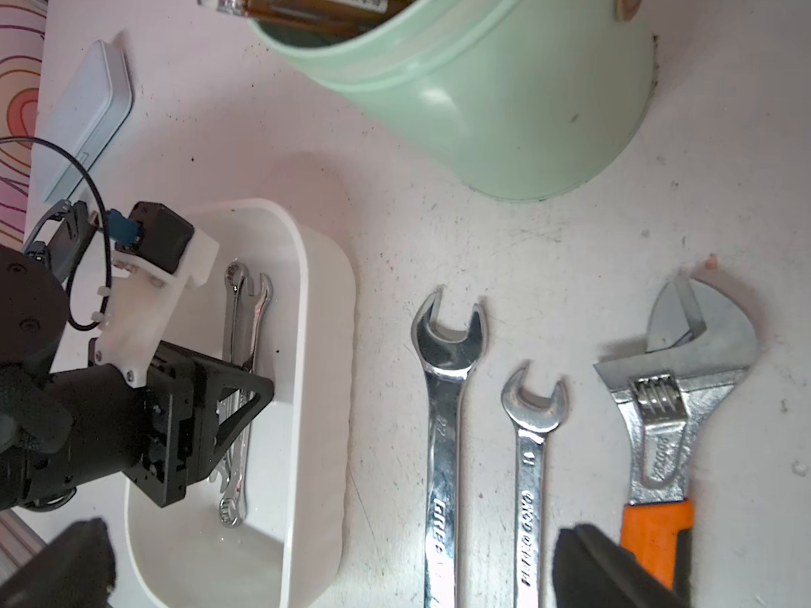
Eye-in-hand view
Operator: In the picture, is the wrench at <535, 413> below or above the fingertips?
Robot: above
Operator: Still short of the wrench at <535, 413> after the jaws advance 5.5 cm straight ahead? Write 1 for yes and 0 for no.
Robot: 1
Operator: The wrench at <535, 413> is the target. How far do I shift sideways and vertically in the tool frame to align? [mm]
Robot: 94 mm right, 66 mm down
